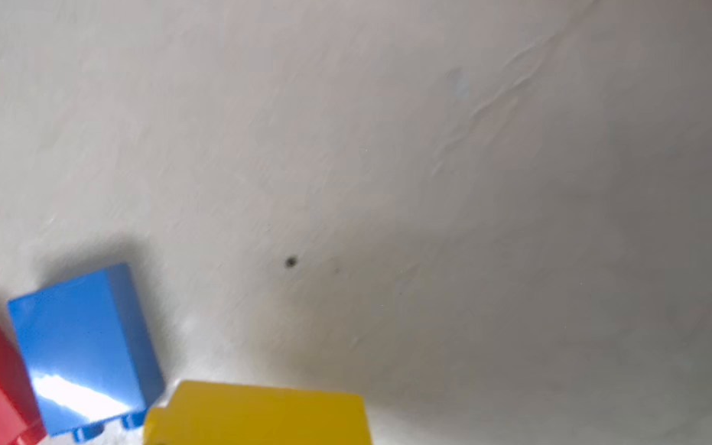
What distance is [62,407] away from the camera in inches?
5.18

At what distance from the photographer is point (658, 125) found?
14.8 centimetres

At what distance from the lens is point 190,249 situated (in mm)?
146

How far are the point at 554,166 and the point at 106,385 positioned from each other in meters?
0.131

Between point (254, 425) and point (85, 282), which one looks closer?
point (254, 425)

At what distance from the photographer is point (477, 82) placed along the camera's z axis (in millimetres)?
146

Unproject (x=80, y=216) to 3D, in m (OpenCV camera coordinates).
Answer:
(-0.084, -0.002, 0.144)

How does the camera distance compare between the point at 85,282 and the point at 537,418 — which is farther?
the point at 537,418

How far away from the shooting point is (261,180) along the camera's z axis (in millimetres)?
145

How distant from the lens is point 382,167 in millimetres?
146

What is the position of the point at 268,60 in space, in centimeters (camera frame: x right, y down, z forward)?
(-2.5, -4.2, 14.4)

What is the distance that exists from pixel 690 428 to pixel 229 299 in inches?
4.87

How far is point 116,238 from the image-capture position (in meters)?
0.145

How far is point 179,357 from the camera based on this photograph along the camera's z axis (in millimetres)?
147

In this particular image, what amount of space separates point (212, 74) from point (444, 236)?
0.252 ft

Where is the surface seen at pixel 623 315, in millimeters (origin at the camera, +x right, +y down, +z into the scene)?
(66, 23, 150)

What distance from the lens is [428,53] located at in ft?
0.477

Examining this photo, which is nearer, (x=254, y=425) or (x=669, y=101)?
(x=254, y=425)

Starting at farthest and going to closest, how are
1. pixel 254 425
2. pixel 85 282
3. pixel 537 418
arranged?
1. pixel 537 418
2. pixel 85 282
3. pixel 254 425

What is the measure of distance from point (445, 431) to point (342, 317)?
41 mm

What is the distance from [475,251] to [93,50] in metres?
0.121

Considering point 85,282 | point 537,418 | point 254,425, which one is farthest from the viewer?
point 537,418

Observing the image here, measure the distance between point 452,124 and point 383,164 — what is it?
0.78 inches
